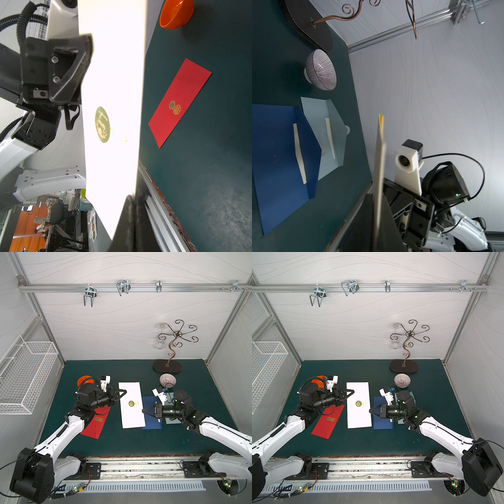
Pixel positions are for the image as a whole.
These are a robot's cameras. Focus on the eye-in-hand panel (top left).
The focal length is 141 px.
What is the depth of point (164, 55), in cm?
47.9
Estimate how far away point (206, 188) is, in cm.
25.8
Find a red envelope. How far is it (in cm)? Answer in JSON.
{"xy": [179, 102], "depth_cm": 37.0}
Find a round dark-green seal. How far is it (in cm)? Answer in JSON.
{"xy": [102, 124], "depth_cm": 13.3}
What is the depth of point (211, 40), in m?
0.321
